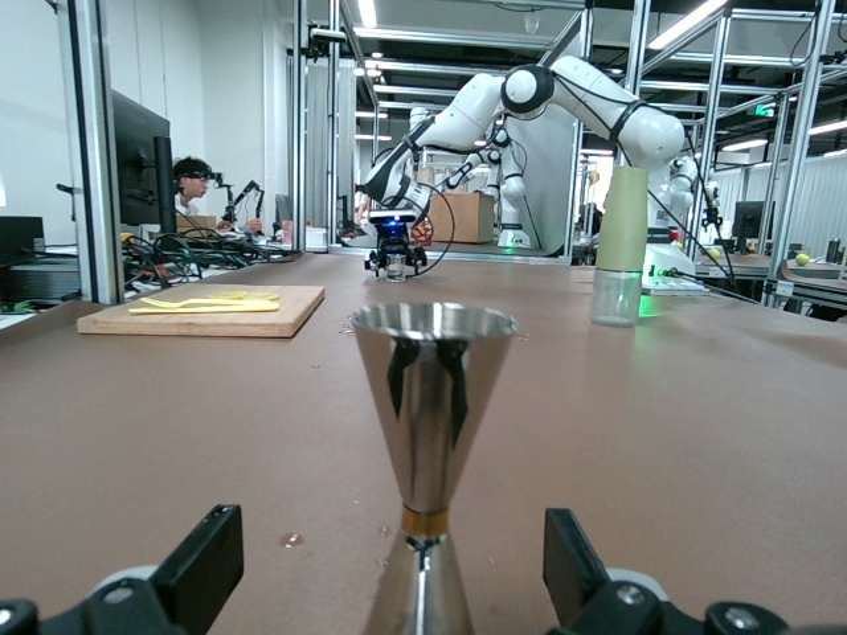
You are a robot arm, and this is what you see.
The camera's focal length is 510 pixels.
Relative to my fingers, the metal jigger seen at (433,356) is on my right.
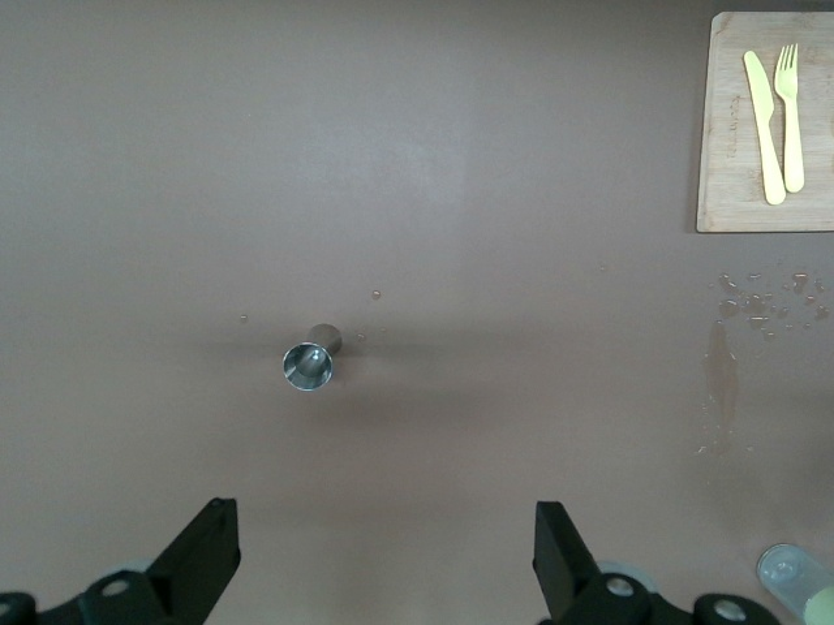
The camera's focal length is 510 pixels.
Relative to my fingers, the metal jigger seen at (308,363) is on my left.
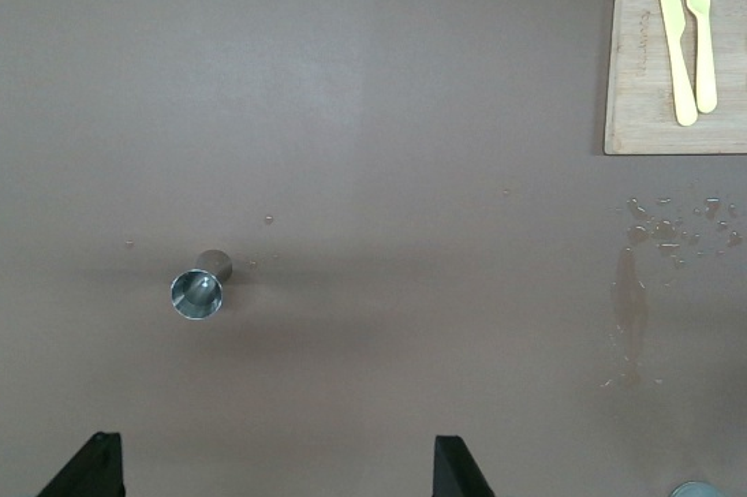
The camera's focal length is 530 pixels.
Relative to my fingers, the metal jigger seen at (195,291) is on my left.
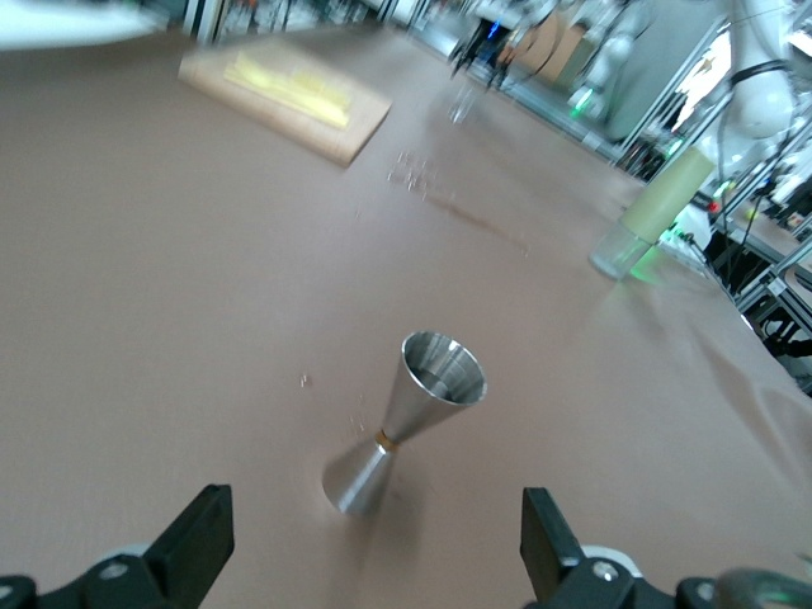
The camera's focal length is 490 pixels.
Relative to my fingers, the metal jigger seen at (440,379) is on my right.
